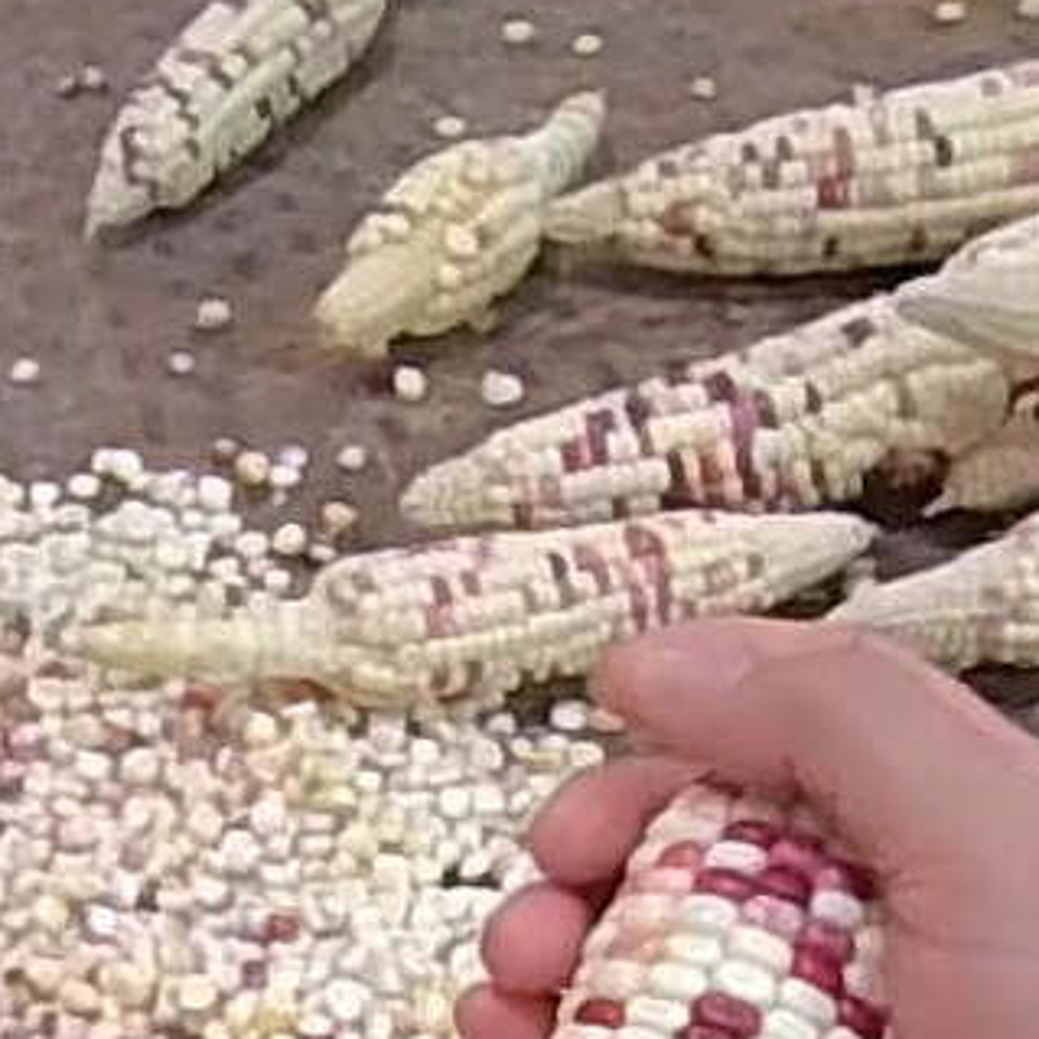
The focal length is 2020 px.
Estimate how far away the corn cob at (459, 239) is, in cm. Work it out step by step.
Opposite edges: (597, 90), (339, 349)
Real span: about 12.5 cm
Span in pixels = sqrt((597 - 339)^2 + (349 - 90)^2) = 366 px
Depth = focal length * real span / span in pixels = 2020 * 12.5 / 366 = 69.0 cm
